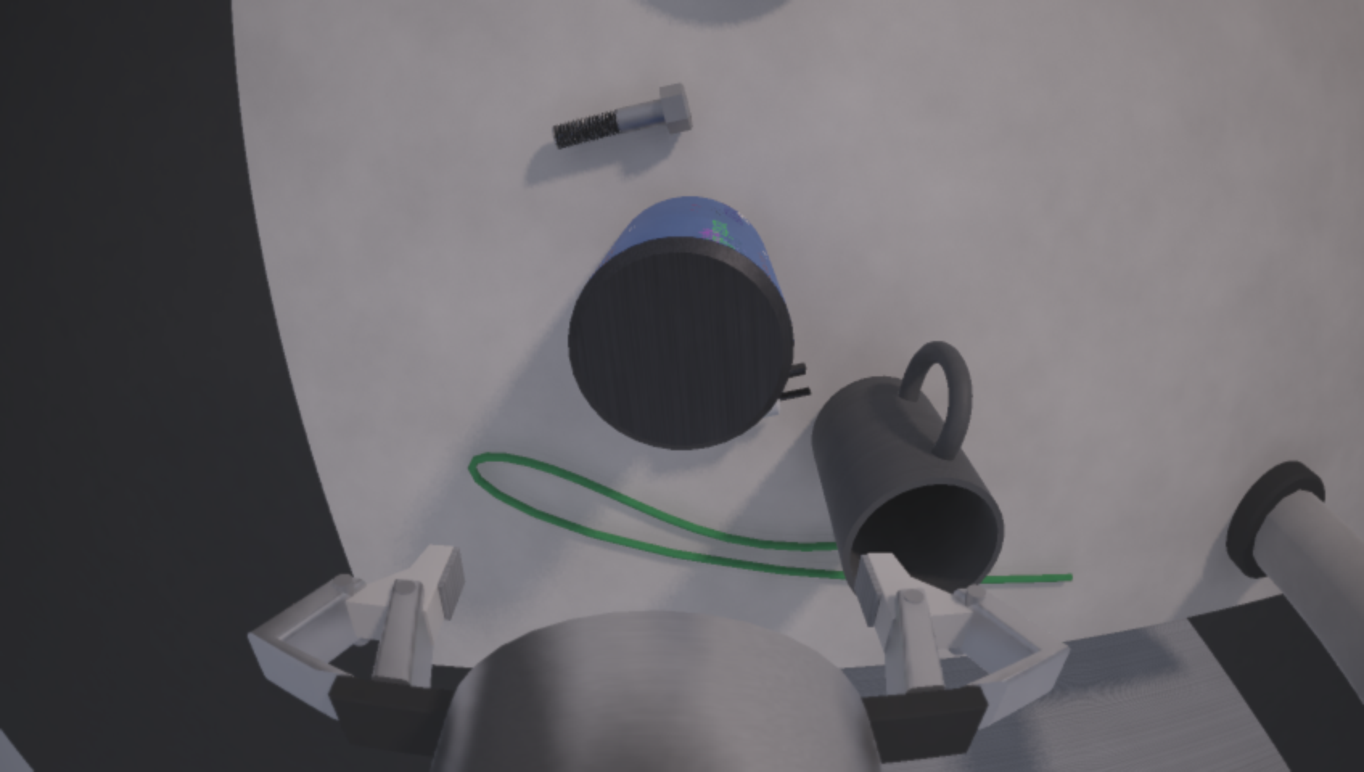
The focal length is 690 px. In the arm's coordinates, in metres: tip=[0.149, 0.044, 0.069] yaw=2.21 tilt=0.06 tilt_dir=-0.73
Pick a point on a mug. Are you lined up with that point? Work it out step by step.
Mug: pixel (899, 454)
Spot straight below the gripper: (676, 425)
Error right in the image: about 0.088 m
Error up in the image: about -0.024 m
Image right, in the arm's axes = (cos(yaw), sin(yaw)) = (cos(2.21), sin(2.21)) = (-0.597, 0.803)
Image up, in the arm's axes = (-sin(yaw), cos(yaw)) = (-0.803, -0.597)
Move = error right * image right + error up * image up = 0.088 * (-0.597, 0.803) + (-0.024) * (-0.803, -0.597) = (-0.033, 0.085) m
Target = tip + move = (0.149, 0.044) + (-0.033, 0.085) = (0.116, 0.129) m
Distance to move = sqrt((-0.033)^2 + 0.085^2) = 0.091 m
Lined up (within 0.02 m)? 0.091 >= 0.02, so no
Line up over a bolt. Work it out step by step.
Bolt: pixel (629, 119)
Spot straight below the gripper: (676, 425)
Error right in the image: about -0.027 m
Error up in the image: about 0.097 m
Image right, in the arm's axes = (cos(yaw), sin(yaw)) = (cos(2.21), sin(2.21)) = (-0.597, 0.803)
Image up, in the arm's axes = (-sin(yaw), cos(yaw)) = (-0.803, -0.597)
Move = error right * image right + error up * image up = -0.027 * (-0.597, 0.803) + 0.097 * (-0.803, -0.597) = (-0.062, -0.080) m
Target = tip + move = (0.149, 0.044) + (-0.062, -0.080) = (0.087, -0.036) m
Distance to move = sqrt((-0.062)^2 + (-0.080)^2) = 0.101 m
Lined up to begin with (within 0.02 m)? 0.101 >= 0.02, so no
